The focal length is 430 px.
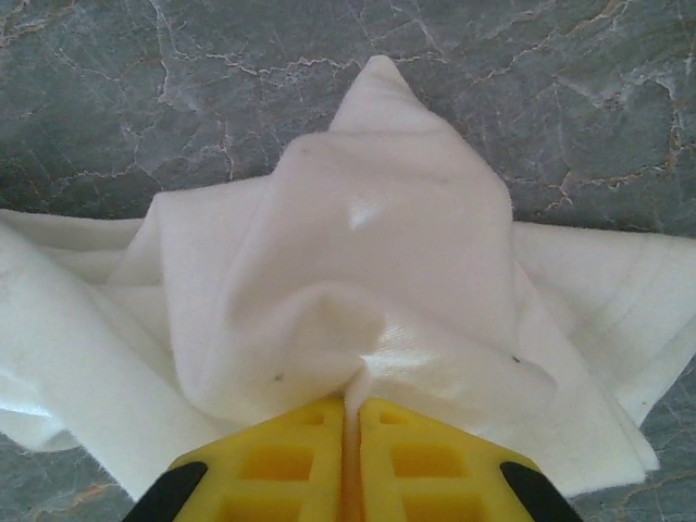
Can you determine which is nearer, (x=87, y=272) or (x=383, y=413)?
(x=383, y=413)

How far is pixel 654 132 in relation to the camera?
4.89 inches

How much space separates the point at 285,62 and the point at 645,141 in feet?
0.364

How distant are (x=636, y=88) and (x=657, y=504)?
0.493 ft

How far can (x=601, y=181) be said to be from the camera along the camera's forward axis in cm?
13.0

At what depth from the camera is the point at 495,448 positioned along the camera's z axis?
68mm

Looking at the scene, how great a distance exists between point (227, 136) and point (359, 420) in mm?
100

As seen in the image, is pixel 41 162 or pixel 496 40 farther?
pixel 41 162

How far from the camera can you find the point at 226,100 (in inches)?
5.32

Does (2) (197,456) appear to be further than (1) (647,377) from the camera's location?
No

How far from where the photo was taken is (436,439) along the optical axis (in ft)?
0.233

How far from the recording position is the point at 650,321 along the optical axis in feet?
0.405

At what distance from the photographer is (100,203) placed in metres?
0.150

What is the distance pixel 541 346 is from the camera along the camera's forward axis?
114mm

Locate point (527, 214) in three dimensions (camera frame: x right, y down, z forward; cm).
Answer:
(5.6, -1.4, 13.5)

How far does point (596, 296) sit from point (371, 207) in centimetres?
7.7

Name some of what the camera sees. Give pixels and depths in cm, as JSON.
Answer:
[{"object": "cream-white t-shirt", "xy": [359, 262], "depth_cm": 9.8}]

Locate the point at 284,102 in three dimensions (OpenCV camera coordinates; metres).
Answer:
(-0.021, -0.049, 0.133)
